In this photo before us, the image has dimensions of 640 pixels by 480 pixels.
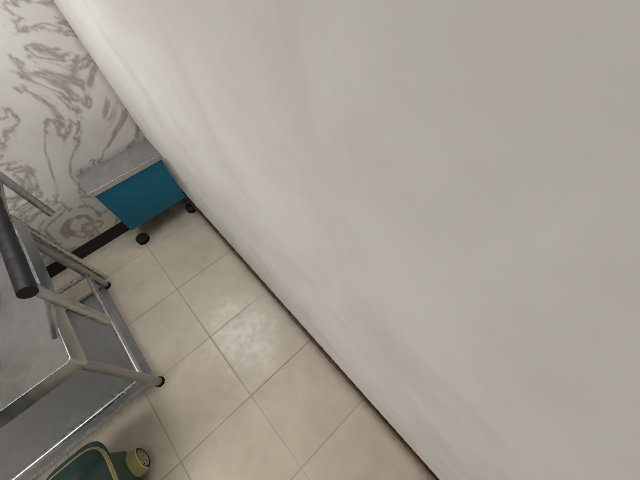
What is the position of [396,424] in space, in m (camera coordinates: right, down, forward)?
(0.385, 0.929, 1.486)

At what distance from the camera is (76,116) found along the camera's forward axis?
1.871 m

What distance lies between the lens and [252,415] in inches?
71.97

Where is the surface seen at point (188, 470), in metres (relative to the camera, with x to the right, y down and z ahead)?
(-0.757, 1.327, 1.700)

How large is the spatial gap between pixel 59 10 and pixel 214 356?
2154 millimetres

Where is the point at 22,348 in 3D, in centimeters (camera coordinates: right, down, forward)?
(-135.9, 49.5, 134.8)

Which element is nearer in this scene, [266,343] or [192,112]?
[192,112]

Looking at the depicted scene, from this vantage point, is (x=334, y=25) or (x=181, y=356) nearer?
(x=334, y=25)

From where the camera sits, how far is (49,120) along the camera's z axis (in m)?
1.793

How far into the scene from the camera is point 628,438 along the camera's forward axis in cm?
30.4

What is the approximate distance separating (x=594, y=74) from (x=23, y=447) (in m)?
2.849

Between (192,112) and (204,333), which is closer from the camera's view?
(192,112)

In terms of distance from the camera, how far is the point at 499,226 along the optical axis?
264mm

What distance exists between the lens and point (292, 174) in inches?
21.49

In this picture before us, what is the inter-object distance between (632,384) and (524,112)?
0.262 metres

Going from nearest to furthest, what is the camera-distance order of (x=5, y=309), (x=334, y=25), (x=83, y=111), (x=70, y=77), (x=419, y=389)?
(x=334, y=25) < (x=419, y=389) < (x=5, y=309) < (x=70, y=77) < (x=83, y=111)

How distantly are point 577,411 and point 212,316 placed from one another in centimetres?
216.2

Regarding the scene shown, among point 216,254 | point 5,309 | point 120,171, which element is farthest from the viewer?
point 216,254

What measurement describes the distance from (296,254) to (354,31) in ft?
2.260

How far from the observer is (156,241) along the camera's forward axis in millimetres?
2548

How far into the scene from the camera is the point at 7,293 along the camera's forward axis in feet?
4.920

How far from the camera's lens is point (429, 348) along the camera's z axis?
0.558 metres

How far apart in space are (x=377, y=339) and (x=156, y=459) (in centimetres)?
178.2
